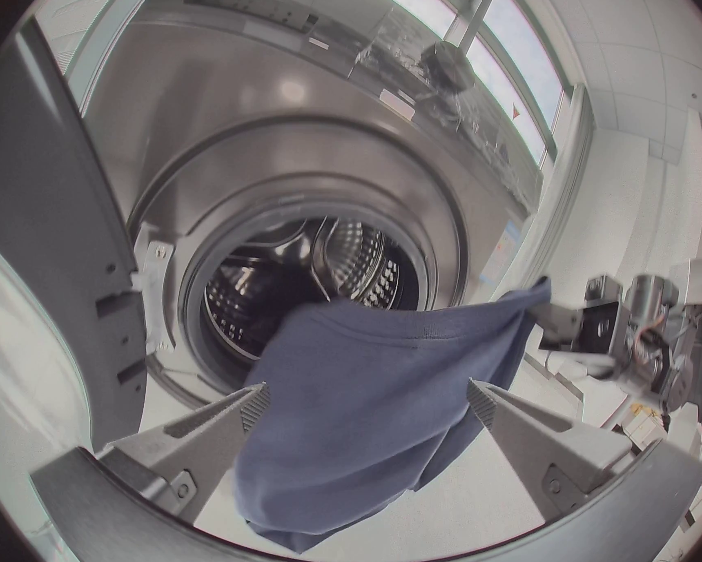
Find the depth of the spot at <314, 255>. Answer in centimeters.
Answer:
About 50.9 centimeters from the camera.
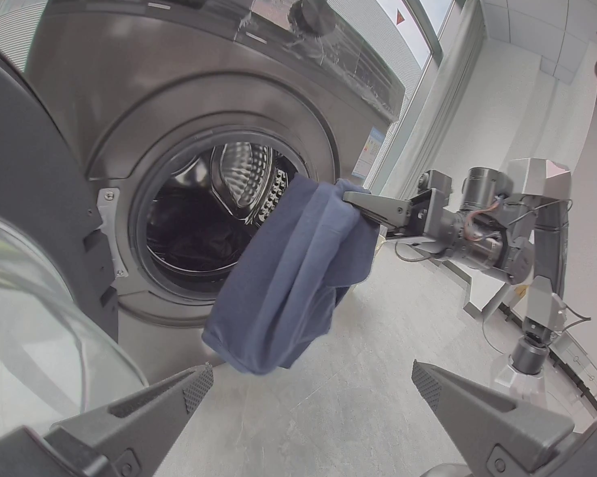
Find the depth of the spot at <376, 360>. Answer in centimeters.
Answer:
About 74.1 centimeters from the camera.
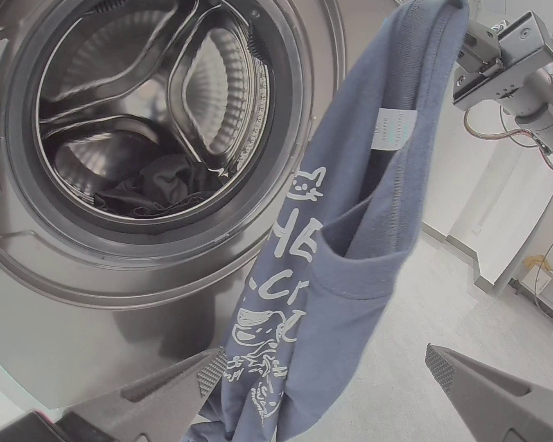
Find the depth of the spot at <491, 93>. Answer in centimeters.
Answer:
About 10.2 centimeters from the camera.
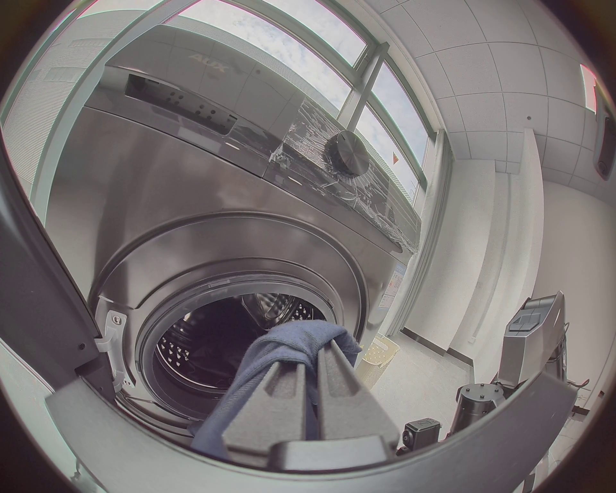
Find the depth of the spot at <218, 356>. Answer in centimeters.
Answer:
About 31.7 centimeters from the camera.
